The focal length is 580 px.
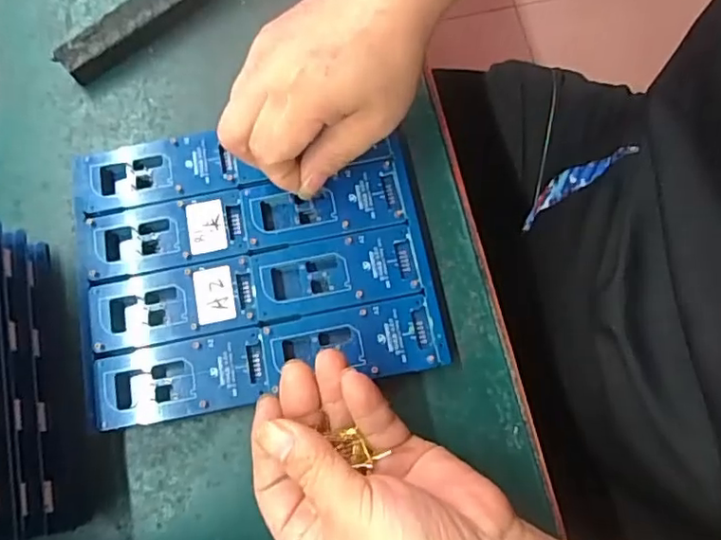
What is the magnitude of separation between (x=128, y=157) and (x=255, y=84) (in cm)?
11.2

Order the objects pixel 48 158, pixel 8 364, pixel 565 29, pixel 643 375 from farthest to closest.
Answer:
pixel 565 29
pixel 48 158
pixel 643 375
pixel 8 364

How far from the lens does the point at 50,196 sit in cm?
35.7

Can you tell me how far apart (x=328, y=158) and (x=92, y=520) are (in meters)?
0.227

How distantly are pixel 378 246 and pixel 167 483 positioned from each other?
0.170 m

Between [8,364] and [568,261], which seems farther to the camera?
[568,261]

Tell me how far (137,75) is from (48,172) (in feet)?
0.275

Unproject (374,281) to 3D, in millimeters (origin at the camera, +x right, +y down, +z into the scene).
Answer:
(8, 7, 318)

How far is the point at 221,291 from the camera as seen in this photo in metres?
0.319

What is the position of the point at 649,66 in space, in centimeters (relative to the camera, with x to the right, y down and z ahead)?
(68.6, -48.3, 137.5)

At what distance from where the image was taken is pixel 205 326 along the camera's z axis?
1.030ft

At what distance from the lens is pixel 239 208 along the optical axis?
334mm

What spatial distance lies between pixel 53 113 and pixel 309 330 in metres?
0.225

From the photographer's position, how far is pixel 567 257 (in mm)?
365

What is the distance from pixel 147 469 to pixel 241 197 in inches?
6.19

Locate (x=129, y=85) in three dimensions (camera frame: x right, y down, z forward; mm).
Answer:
(-150, -120, 375)

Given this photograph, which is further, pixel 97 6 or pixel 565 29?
pixel 565 29

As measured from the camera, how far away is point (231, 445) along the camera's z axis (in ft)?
1.022

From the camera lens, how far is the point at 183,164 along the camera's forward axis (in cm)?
34.3

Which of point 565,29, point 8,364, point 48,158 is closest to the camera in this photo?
point 8,364

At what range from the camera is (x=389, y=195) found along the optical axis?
0.333 m

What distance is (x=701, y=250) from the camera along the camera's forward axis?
290 millimetres
